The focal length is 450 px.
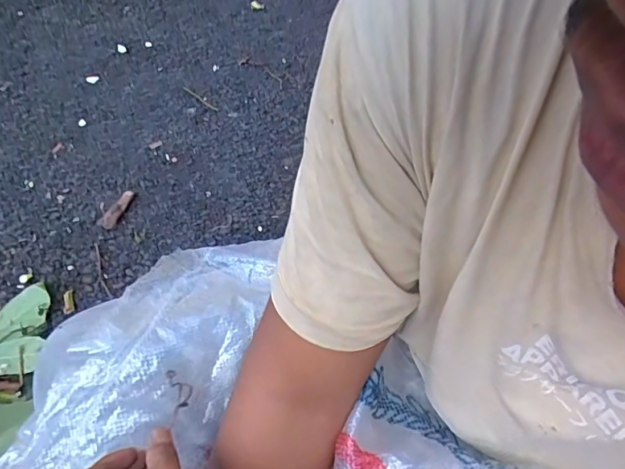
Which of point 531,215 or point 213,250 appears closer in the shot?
point 531,215

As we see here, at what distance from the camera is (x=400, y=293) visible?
0.948ft

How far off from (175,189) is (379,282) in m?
0.538

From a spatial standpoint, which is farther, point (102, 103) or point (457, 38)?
point (102, 103)

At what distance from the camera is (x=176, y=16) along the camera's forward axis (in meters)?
0.927

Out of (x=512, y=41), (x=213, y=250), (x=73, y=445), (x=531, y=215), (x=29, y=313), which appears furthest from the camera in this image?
(x=29, y=313)

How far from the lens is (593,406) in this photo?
25.3cm

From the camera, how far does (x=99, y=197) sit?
0.724 m

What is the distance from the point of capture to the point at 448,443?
1.186 ft

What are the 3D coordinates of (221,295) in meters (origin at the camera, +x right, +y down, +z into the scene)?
(-0.088, 0.059, 0.434)

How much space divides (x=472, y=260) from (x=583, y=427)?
123 millimetres

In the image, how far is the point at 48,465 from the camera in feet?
1.206

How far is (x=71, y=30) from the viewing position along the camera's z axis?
90.1 centimetres

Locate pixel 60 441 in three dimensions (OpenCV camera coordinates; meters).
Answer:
(-0.206, 0.170, 0.368)

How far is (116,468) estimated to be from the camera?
1.083ft

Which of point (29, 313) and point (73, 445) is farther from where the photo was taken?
point (29, 313)

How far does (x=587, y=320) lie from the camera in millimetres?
224

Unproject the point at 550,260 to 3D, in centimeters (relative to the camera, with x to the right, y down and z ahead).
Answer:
(11.7, 1.3, 22.1)

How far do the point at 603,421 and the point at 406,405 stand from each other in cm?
17.2

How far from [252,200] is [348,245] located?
48.4cm

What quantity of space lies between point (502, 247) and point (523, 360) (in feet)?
0.278

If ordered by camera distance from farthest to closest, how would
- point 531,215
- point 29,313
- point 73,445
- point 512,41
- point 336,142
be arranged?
point 29,313 → point 73,445 → point 336,142 → point 531,215 → point 512,41

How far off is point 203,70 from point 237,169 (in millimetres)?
248
